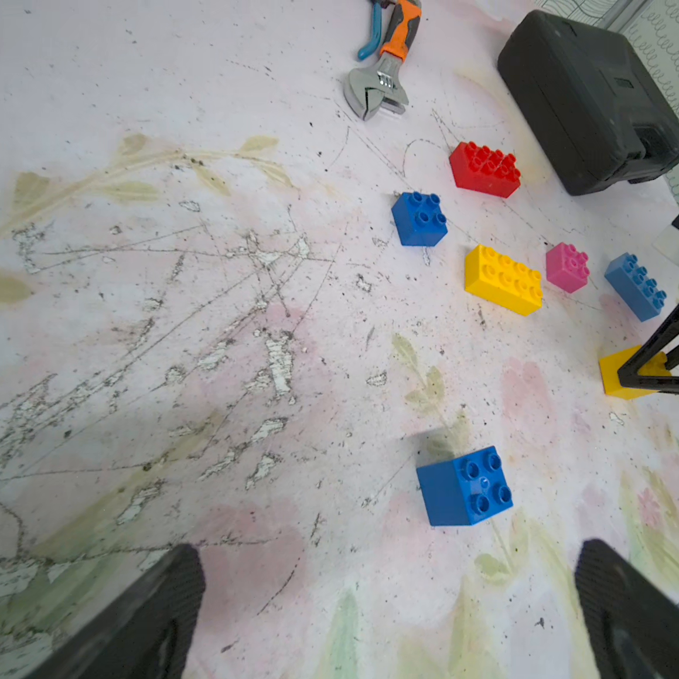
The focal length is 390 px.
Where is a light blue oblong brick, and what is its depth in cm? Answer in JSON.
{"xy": [634, 286], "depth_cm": 41.0}
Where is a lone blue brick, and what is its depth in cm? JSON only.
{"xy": [464, 485], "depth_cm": 20.5}
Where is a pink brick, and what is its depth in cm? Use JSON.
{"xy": [568, 267], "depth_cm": 35.8}
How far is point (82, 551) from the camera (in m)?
0.16
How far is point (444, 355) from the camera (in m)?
0.28
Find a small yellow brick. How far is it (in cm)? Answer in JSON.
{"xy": [610, 366], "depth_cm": 35.6}
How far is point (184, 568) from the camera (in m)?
0.09
